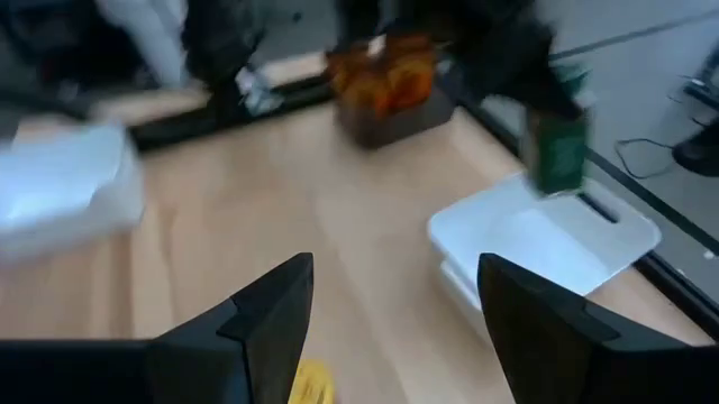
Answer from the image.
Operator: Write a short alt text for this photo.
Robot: Blurry wrist-camera view of a wooden tabletop with containers
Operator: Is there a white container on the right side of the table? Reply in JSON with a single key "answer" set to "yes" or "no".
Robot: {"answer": "yes"}
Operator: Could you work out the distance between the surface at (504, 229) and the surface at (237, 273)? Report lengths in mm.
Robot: 325
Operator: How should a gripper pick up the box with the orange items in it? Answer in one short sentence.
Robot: Grip it gently by its sides and keep it level so nothing spills out.
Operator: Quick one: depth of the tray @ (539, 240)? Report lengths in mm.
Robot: 430
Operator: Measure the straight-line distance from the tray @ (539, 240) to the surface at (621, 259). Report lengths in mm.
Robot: 84
